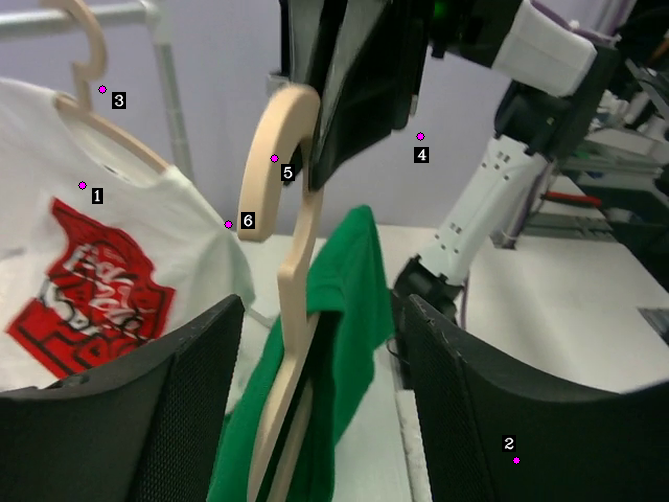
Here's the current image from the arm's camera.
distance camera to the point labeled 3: 692 mm
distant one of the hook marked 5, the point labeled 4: The point labeled 4
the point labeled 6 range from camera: 865 mm
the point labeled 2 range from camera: 67 mm
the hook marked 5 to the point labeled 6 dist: 789 mm
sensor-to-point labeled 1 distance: 513 mm
